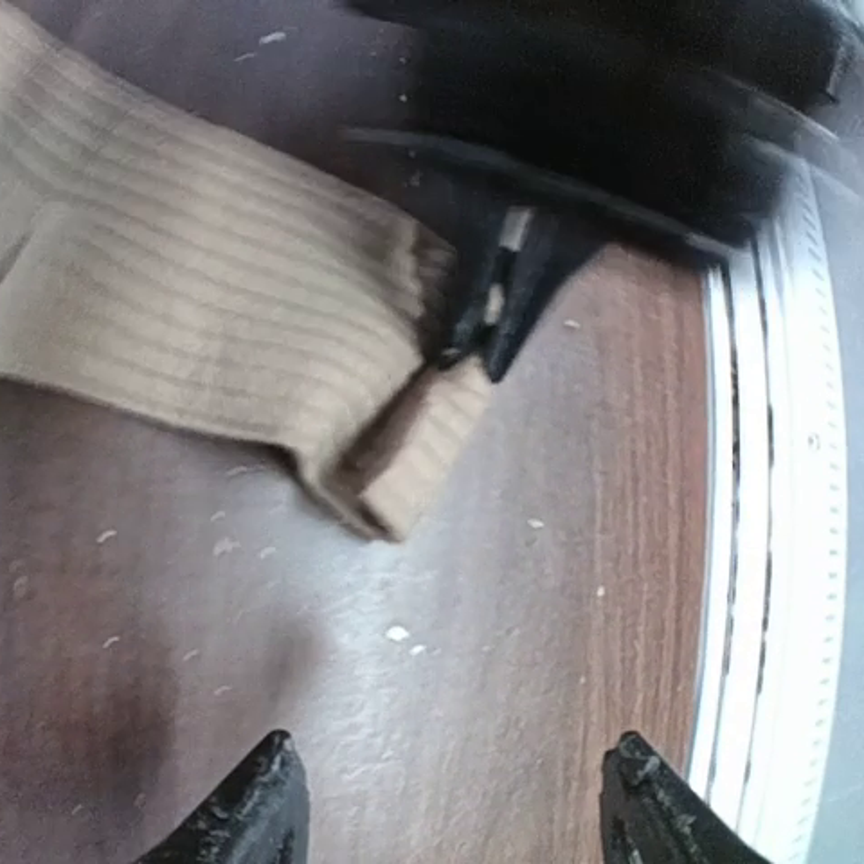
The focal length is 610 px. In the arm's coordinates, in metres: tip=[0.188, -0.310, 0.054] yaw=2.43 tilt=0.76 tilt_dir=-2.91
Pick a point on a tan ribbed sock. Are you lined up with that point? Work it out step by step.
Tan ribbed sock: at (71, 234)
Where the gripper would land if it went straight down: (352, 699)
Offset right in the picture ≈ -0.076 m
Offset up in the picture ≈ 0.103 m
Picture right, in the arm's axes = (cos(yaw), sin(yaw)) = (cos(2.43), sin(2.43)) = (-0.757, 0.653)
Picture up, in the arm's axes = (-sin(yaw), cos(yaw)) = (-0.653, -0.757)
Move = offset right × picture right + offset up × picture up = -0.076 × (-0.757, 0.653) + 0.103 × (-0.653, -0.757) = (-0.010, -0.128) m
Target = tip + move = (0.188, -0.310) + (-0.010, -0.128) = (0.178, -0.438) m
Distance to move = √((-0.010)² + (-0.128)²) = 0.128 m
Lined up (within 0.02 m)? 0.128 ≥ 0.02, so no
